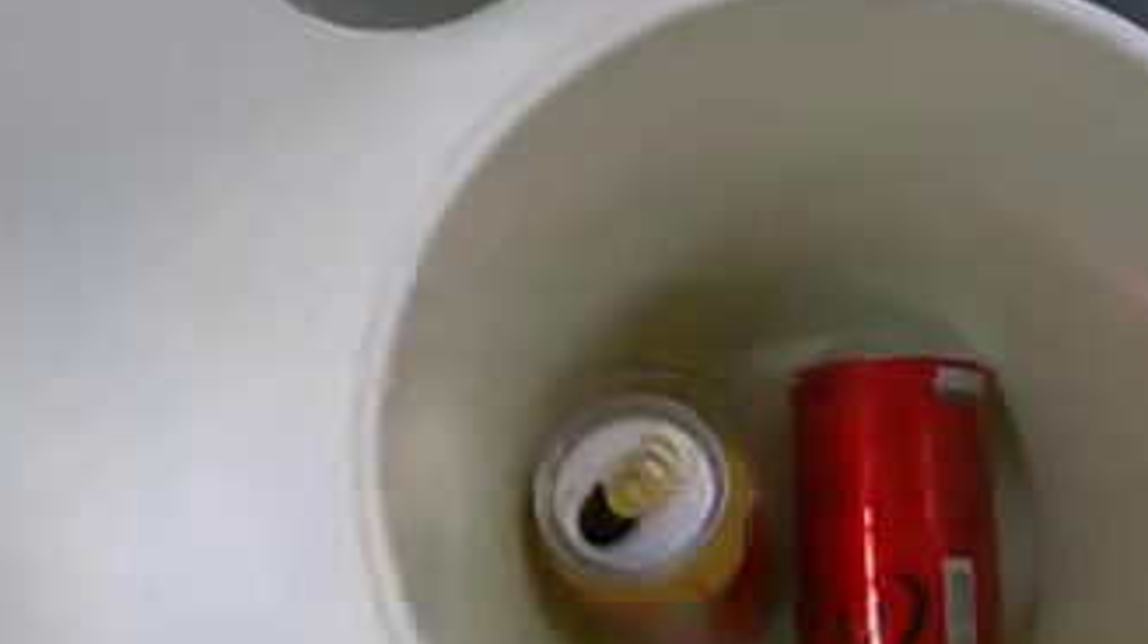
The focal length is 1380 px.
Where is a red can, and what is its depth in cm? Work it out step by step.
Pixel: (897, 537)
Opposite edges: (800, 543), (996, 540)
Size in the image = √((996 - 800)² + (543 - 540)²) = 196 px
Physical size ≈ 6.1 cm
Depth = focal length × physical size / size in the image = 1380 × 6.1 / 196 = 42.9 cm
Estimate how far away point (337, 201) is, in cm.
56.0
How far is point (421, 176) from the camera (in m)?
0.56
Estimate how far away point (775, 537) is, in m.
0.48
